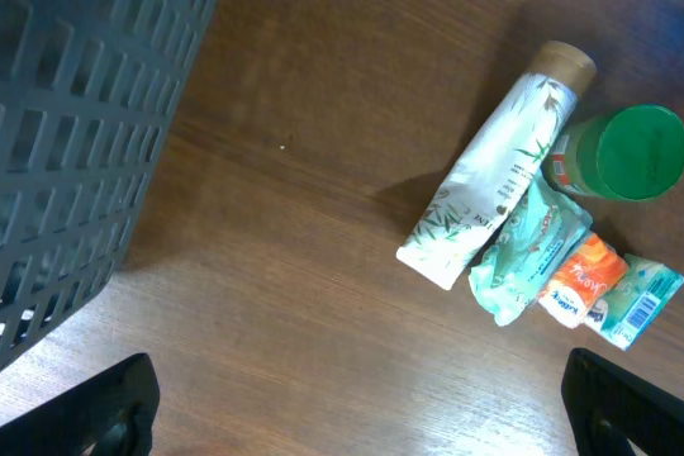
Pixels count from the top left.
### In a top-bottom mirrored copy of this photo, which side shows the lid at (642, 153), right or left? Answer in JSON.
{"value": "right"}

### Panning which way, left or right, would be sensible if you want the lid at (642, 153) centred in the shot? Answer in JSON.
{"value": "right"}

